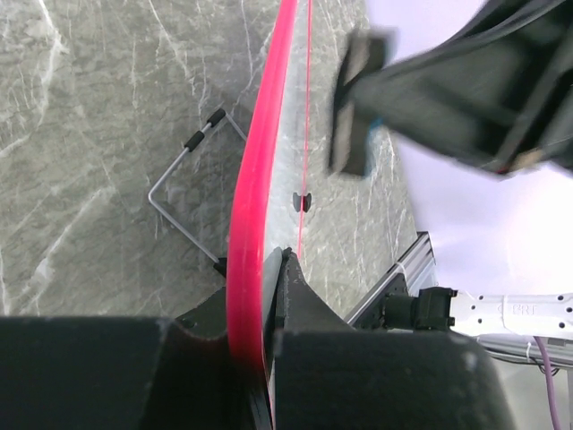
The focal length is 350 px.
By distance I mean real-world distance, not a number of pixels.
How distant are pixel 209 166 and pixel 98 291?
0.178 meters

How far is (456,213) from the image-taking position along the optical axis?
823 mm

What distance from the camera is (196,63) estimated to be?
40.7cm

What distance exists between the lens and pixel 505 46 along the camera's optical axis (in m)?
0.159

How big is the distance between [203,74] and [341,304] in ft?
1.333

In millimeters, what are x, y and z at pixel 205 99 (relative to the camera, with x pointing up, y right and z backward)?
(138, -94, -412)

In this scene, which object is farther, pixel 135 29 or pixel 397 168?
pixel 397 168

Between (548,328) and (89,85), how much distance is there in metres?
0.613

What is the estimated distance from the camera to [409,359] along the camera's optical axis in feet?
0.105

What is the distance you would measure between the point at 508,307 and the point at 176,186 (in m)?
0.489

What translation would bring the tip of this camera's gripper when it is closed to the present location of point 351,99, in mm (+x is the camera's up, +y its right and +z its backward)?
(74, 38, -18)

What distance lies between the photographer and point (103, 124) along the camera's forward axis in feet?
1.065

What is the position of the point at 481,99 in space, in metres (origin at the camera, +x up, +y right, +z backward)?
(0.056, 0.093, -0.165)

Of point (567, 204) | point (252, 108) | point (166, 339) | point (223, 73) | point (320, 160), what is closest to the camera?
point (166, 339)

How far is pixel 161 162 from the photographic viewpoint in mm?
365

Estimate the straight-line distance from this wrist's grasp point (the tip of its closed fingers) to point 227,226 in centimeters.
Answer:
28.0

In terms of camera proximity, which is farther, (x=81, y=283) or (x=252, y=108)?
(x=252, y=108)

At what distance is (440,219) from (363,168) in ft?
2.477

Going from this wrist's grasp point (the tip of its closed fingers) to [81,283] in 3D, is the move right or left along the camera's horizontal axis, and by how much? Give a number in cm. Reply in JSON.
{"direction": "left", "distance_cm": 17.1}

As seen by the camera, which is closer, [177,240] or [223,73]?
[177,240]

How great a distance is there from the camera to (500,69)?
0.531ft

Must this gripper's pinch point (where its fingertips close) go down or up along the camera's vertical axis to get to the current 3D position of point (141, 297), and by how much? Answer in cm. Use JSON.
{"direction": "down", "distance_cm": 6.1}

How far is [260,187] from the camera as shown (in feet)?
0.232

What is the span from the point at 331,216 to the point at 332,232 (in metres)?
0.027

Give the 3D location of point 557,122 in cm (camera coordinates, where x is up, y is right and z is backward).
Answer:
(4.4, 12.6, -16.0)

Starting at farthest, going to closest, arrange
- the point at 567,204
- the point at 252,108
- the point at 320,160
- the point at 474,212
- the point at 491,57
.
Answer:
1. the point at 474,212
2. the point at 567,204
3. the point at 320,160
4. the point at 252,108
5. the point at 491,57

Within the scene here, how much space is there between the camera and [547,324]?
1.525 ft
